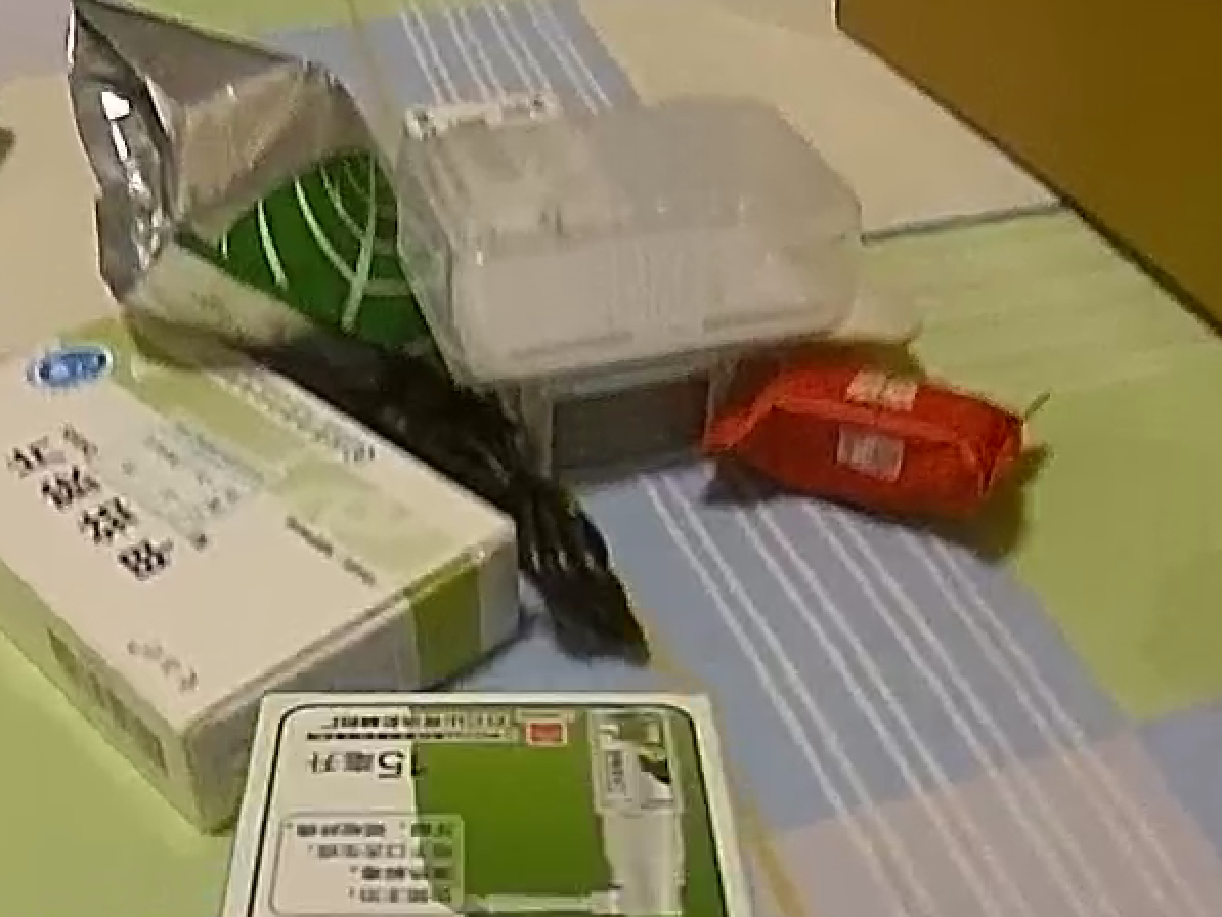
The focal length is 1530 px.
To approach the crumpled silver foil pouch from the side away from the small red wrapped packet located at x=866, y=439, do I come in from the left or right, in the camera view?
left
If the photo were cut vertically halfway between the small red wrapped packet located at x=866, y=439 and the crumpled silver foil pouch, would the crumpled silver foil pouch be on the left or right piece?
left
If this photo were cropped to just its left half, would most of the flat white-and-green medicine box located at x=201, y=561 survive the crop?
yes
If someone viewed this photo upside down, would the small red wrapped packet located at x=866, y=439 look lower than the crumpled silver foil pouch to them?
no
